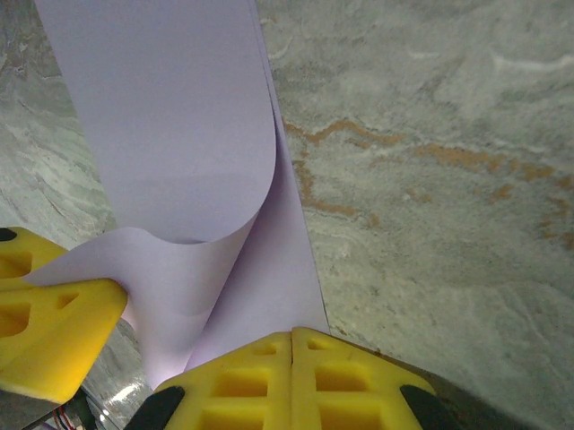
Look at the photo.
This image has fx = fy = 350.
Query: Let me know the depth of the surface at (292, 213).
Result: 8.0 cm
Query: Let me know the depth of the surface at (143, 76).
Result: 10.2 cm
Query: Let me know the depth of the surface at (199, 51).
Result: 8.3 cm
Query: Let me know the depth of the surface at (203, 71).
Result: 8.5 cm
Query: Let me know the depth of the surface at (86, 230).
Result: 18.0 cm
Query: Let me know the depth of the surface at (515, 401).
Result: 6.0 cm
